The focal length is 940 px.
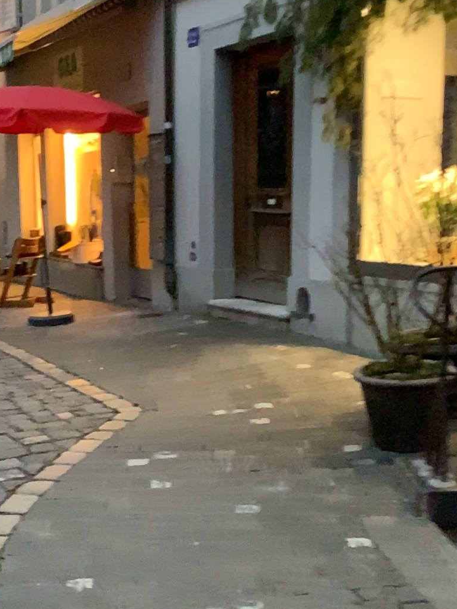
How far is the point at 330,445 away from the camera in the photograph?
4703 millimetres

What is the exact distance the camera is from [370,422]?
15.0 ft

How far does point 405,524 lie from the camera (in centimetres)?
365

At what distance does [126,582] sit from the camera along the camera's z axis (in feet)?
10.2

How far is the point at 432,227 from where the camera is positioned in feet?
15.4

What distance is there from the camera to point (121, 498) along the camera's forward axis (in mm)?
3924

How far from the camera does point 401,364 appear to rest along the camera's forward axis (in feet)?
14.1

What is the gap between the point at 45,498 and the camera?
3941 mm

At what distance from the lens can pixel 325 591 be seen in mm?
3022
